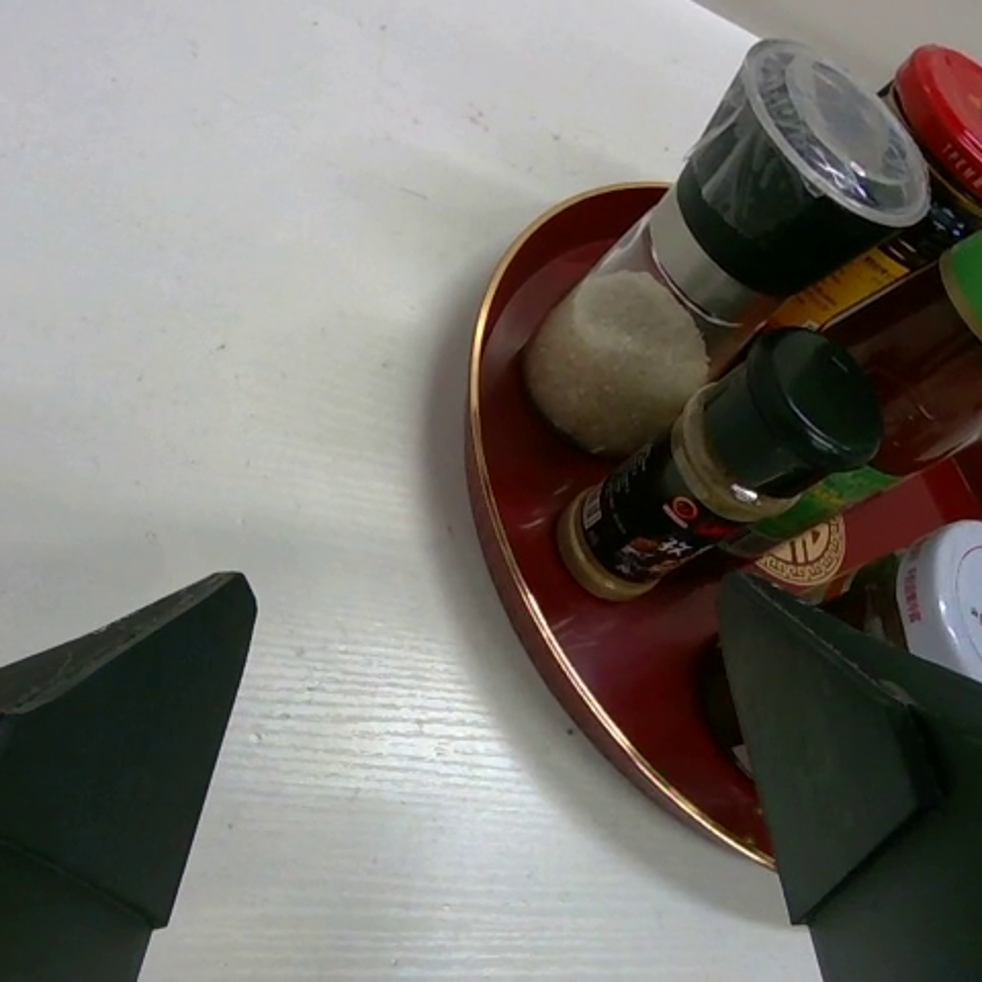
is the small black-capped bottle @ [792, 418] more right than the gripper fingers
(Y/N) Y
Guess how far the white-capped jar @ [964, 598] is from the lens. 20.0 centimeters
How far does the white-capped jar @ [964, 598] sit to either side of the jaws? right: 12.1 centimeters
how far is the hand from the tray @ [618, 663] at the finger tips 12.5 centimeters
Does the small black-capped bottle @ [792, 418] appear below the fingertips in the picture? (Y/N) N
